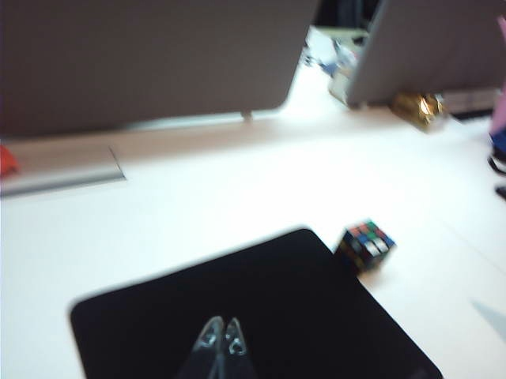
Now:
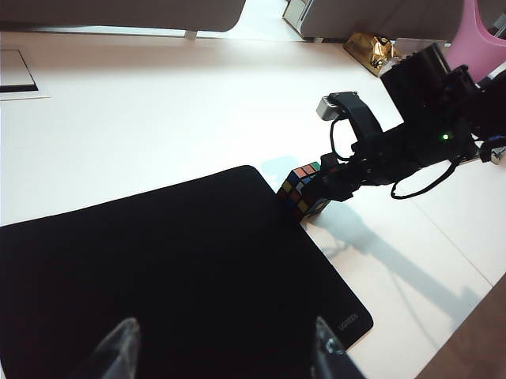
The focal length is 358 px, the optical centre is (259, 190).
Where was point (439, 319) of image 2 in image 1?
out of view
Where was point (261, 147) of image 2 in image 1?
[315, 209]
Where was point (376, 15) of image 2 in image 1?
[419, 77]
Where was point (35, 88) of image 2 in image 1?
[122, 176]
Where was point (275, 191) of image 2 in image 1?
[332, 250]
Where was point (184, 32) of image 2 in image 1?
[242, 118]
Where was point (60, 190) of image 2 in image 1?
[144, 259]
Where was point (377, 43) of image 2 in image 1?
[422, 102]
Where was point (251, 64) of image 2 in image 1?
[302, 135]
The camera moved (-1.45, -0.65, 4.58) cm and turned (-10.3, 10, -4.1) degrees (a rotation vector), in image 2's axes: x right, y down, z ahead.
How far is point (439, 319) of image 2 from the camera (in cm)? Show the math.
Same point in image 1: out of view, so can't triangulate
Depth by eye ≈ 51.2 cm
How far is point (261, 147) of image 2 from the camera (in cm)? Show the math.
Same point in image 1: (315, 209)
Lens distortion: small
Corrected for the turn = (315, 209) rotated by (10.3, -10, 4.1) degrees = (253, 146)
Shift in x = 253 − 261 = -8 px, too small to triangulate
Depth by eye ≈ 60.9 cm
